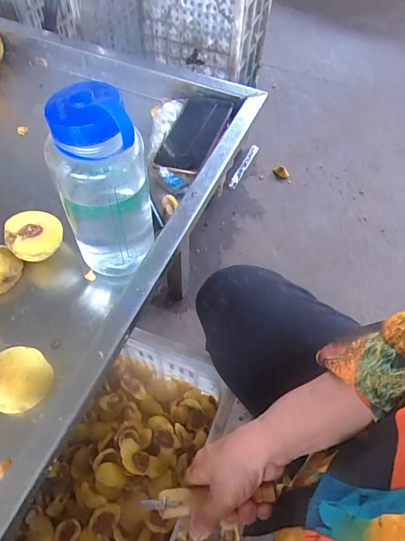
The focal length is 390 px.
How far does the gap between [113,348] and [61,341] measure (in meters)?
0.086

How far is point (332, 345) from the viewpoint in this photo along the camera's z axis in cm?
40.3

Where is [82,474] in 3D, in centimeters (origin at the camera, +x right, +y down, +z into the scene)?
(-17.2, 29.2, 55.5)

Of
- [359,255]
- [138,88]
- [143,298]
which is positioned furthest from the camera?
[359,255]

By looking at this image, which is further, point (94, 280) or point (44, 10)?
point (44, 10)

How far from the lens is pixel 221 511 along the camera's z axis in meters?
0.338

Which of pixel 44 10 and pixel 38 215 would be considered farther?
pixel 44 10

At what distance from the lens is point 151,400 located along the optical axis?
63.8 cm

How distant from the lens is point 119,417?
61.1cm

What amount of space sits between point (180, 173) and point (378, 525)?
0.442 meters

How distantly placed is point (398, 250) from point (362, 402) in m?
0.797

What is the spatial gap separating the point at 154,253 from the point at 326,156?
3.004ft

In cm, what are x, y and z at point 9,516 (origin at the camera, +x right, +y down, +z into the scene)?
(-14.9, 18.9, 29.8)

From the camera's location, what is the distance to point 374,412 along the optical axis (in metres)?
0.319

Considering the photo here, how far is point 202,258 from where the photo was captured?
0.980 metres

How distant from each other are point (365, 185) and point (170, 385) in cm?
82.9

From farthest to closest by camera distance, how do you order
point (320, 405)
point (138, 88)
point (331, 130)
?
1. point (331, 130)
2. point (138, 88)
3. point (320, 405)

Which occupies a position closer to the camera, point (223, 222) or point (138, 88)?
point (138, 88)

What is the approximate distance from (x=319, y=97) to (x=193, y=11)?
55.0 centimetres

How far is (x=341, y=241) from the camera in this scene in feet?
3.350

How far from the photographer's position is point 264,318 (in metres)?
0.459

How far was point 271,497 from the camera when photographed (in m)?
0.349

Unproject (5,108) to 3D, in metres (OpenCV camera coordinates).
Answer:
(-0.349, -0.287, 0.687)
